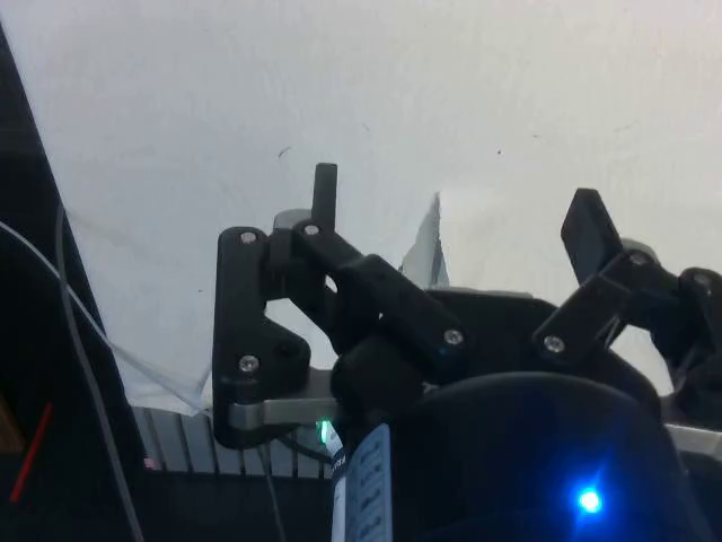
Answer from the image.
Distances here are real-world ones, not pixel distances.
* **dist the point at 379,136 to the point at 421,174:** 57 millimeters
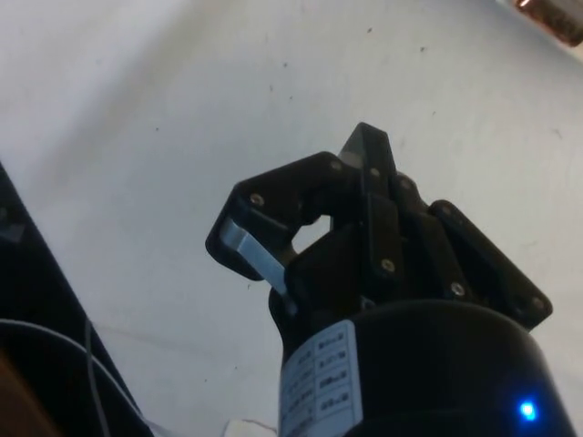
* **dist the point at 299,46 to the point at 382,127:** 102 millimeters
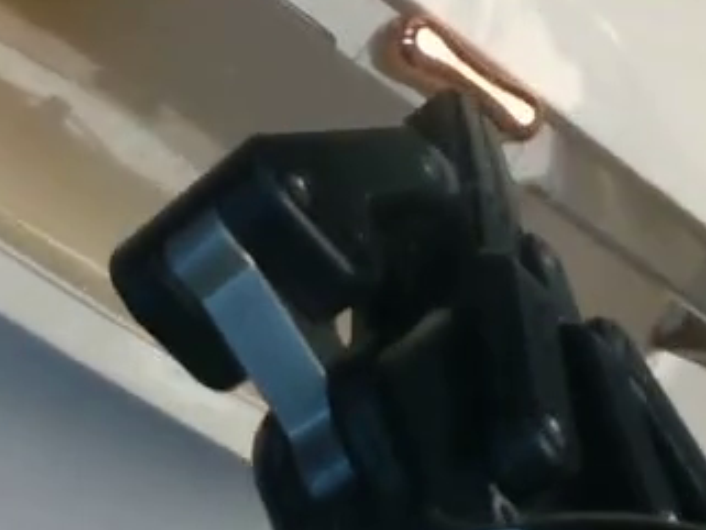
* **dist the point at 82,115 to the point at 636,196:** 278 millimeters
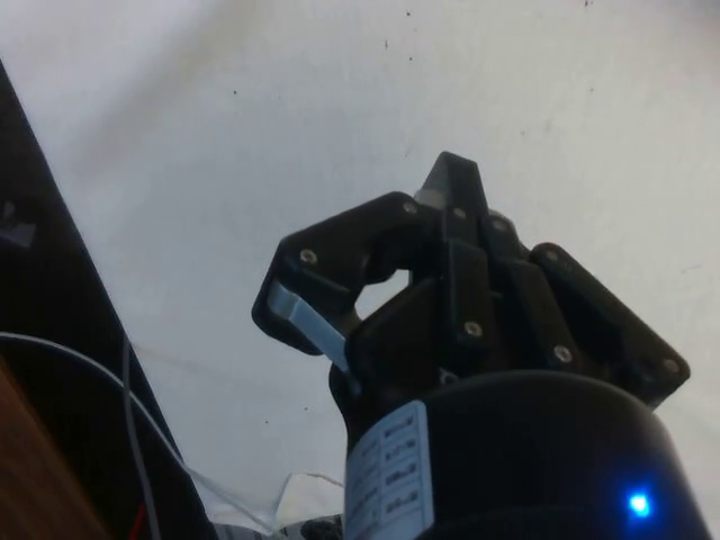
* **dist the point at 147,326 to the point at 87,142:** 211 millimeters
